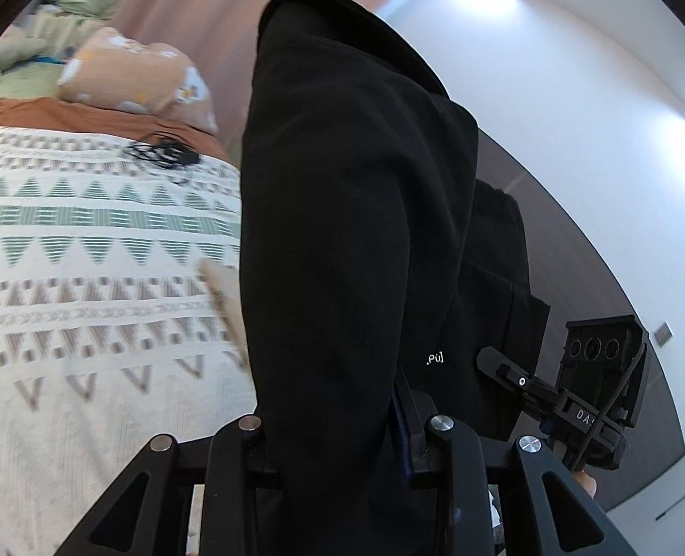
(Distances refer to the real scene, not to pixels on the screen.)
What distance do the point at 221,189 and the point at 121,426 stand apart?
62.3 centimetres

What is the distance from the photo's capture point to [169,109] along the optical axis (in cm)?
73.4

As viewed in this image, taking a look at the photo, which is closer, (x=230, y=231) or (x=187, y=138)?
(x=230, y=231)

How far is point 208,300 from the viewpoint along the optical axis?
463mm

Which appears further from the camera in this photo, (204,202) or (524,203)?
(524,203)

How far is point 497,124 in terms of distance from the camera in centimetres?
113.6

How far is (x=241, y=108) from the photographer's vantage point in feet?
4.458

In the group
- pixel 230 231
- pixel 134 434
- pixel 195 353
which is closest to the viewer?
pixel 134 434

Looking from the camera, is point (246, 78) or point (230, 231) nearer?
point (230, 231)

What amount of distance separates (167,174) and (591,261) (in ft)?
5.119

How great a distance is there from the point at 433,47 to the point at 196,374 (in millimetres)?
1876

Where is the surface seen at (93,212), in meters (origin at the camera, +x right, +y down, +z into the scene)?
(-0.450, -0.126, 0.389)

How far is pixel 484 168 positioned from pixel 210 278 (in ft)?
4.043

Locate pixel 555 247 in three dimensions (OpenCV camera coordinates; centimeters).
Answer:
(91.4, -14.3, 104.0)

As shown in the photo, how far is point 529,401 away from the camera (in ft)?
0.746

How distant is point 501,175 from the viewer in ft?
3.758

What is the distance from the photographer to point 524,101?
1.049 meters

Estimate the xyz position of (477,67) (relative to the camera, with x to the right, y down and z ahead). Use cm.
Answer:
(70.1, -111.7, 115.4)

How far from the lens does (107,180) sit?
452 mm

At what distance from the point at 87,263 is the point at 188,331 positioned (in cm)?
20.3

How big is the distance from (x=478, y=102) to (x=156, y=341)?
1.569 metres

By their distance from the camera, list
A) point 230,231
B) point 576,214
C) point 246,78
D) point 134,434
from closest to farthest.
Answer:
point 134,434, point 230,231, point 576,214, point 246,78

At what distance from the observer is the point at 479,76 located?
1.155 m
